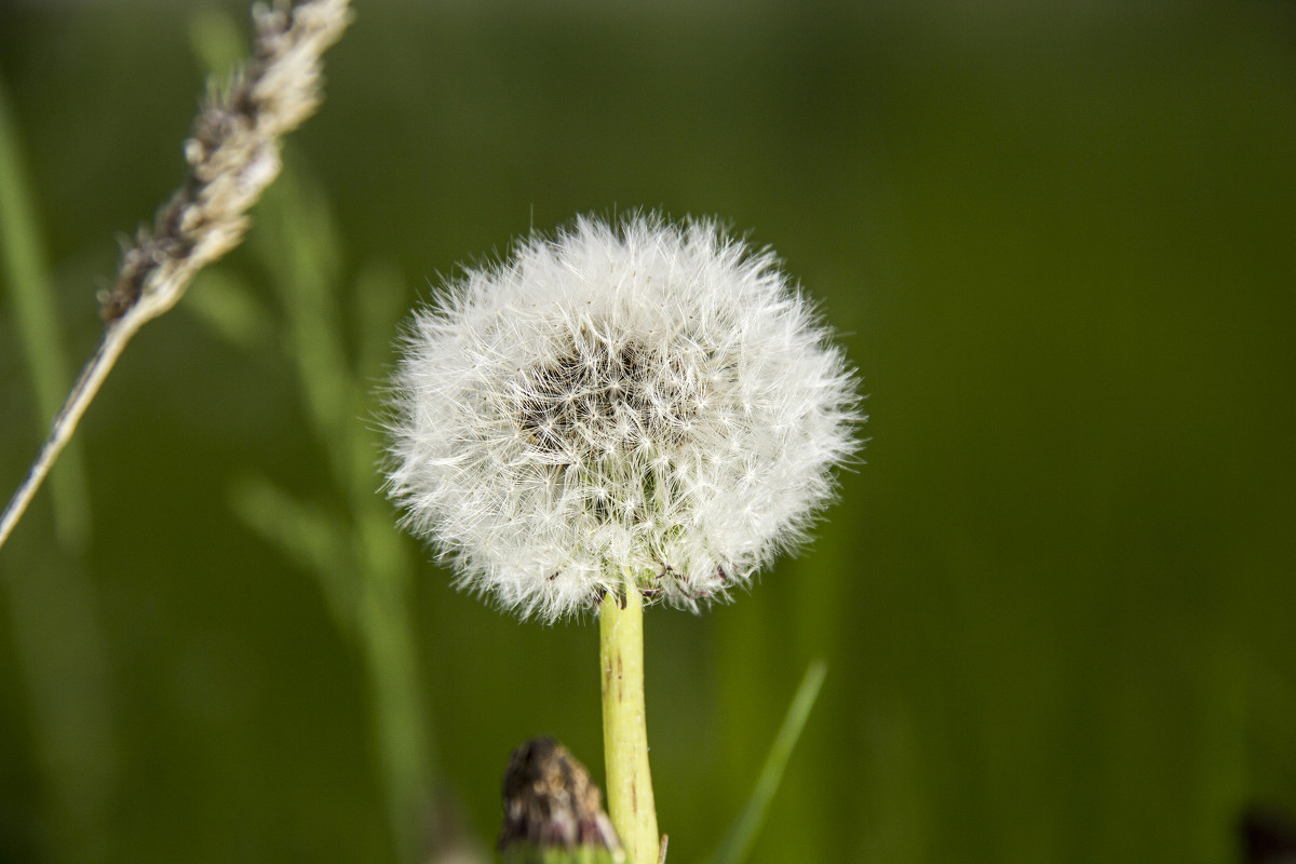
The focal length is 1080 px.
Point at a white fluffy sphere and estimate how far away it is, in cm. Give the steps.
Position in the image: (617, 419)
Edges: (391, 457), (854, 380)
Size in the image = sqrt((854 - 391)^2 + (457 - 380)^2) = 469 px
Real size: about 4.5 cm
Distance from the camera = focal length * real size / size in the image = 1080 * 4.5 / 469 = 10.4 cm
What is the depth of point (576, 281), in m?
0.11
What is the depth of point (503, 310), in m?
0.11
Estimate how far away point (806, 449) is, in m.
0.10
